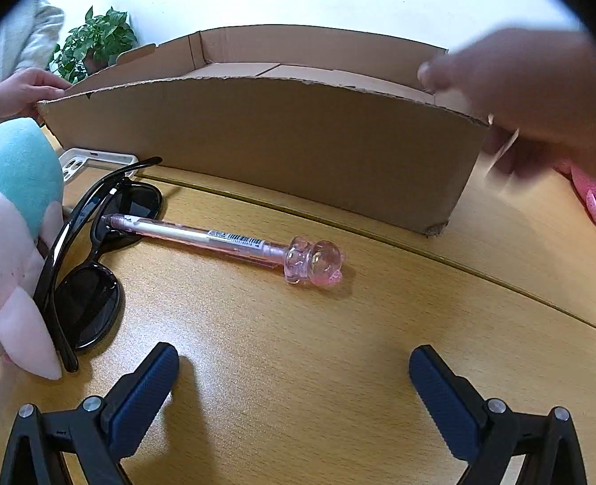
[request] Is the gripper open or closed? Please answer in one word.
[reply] Open
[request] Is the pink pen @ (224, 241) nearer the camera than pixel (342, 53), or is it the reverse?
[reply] pink pen @ (224, 241)
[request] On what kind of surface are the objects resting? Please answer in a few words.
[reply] A light wooden tabletop
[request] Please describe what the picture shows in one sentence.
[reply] Two dark gripper jaws reach over a table holding black sunglasses, a pink pen, and part of a plush toy, while hands hold or reach towards a cardboard box behind them.
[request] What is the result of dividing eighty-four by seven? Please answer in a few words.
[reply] It is twelve.
